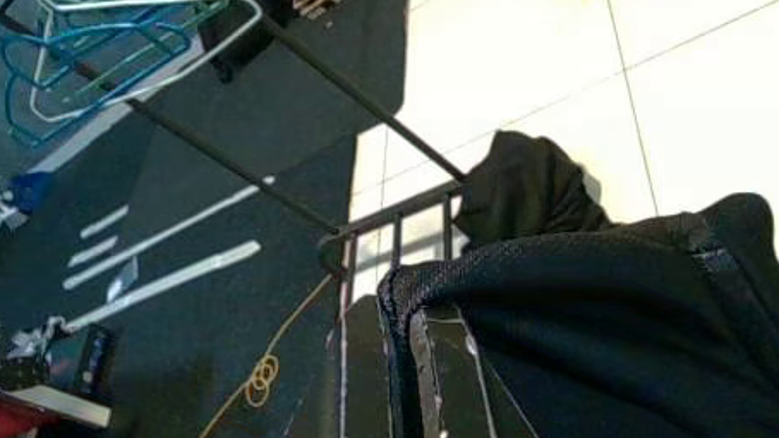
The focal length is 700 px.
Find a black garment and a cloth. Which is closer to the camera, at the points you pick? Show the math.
Black garment: pixel (675, 318), depth ≈ 12.3 cm
Cloth: pixel (527, 191), depth ≈ 105.6 cm
Depths: 12.3 < 105.6
Closer: black garment
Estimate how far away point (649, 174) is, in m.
1.042
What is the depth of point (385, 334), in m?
0.092
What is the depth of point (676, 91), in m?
1.083
